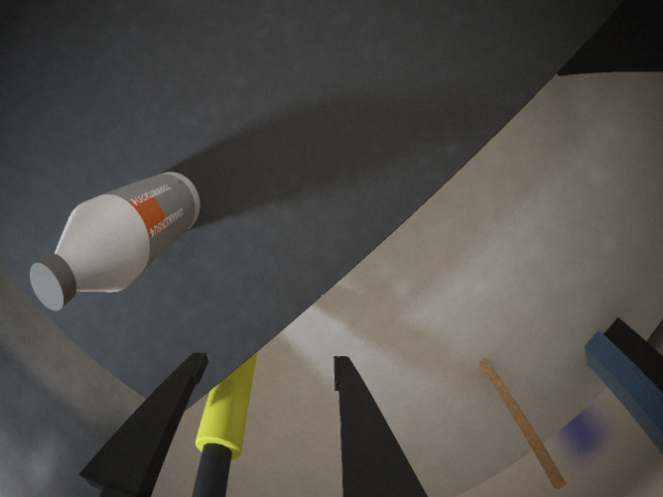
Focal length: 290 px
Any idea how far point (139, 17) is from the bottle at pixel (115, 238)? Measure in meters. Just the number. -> 0.26
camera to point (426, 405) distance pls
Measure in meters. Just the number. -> 1.74
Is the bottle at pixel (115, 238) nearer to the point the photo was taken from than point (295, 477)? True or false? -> true
